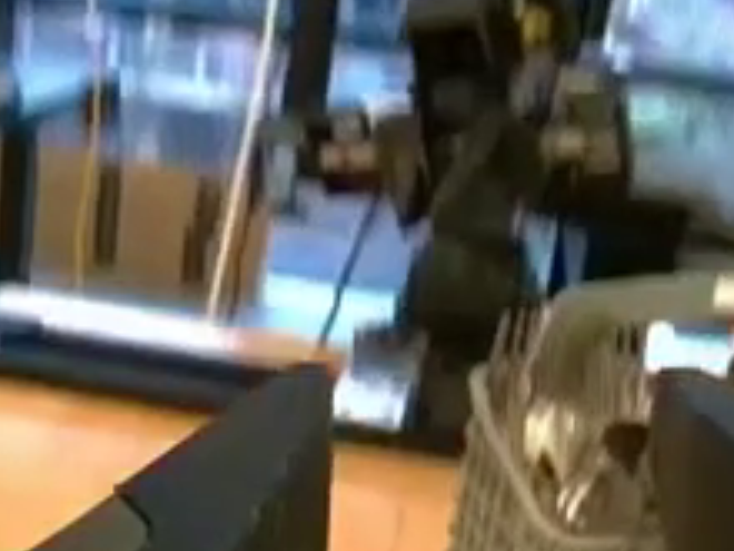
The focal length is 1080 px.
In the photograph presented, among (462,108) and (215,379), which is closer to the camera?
(462,108)

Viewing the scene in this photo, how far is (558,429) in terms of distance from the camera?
0.480 meters

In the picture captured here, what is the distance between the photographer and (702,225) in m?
1.073

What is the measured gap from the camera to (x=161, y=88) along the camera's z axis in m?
3.412

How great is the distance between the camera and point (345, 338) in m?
0.891

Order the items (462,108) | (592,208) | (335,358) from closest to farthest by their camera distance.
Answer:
(462,108), (335,358), (592,208)

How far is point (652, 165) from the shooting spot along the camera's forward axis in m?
1.131

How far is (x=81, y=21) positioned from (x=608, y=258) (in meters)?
2.709

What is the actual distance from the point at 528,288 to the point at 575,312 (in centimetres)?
23.1

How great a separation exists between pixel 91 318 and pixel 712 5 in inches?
114.13

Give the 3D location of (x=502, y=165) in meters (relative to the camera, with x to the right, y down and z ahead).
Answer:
(0.074, -0.061, 0.590)

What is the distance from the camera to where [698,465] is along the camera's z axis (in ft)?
0.293

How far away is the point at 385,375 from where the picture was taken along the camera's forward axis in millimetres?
815

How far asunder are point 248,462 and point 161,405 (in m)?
0.710

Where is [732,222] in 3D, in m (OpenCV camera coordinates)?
(0.375, -0.056, 1.108)

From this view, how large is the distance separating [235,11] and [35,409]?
273.3cm

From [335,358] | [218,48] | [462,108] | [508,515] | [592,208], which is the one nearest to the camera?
[508,515]

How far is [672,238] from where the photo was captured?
1054 mm

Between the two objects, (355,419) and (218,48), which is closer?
(355,419)

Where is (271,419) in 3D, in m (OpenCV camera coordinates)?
(-0.008, 0.012, 0.091)

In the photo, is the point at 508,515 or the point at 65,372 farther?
the point at 65,372

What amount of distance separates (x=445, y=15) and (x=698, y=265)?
595mm

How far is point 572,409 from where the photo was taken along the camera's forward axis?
0.488 m
